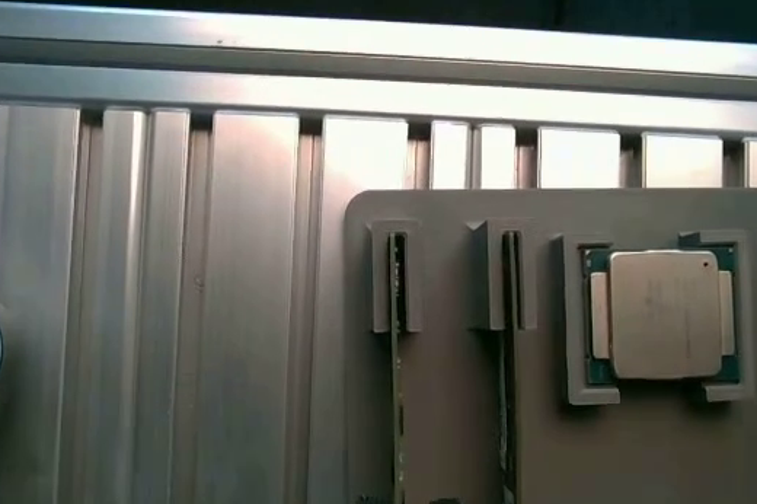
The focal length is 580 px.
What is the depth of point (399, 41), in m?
0.211
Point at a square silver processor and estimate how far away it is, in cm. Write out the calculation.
Location: (666, 305)
Edges: (666, 251), (666, 379)
Size in pixels = 379 − 251 = 128 px
Real size ≈ 4.2 cm
Distance from the camera = focal length × real size / size in pixels = 580 × 4.2 / 128 = 19.0 cm
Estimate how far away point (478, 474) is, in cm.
19.8
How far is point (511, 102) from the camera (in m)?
0.213
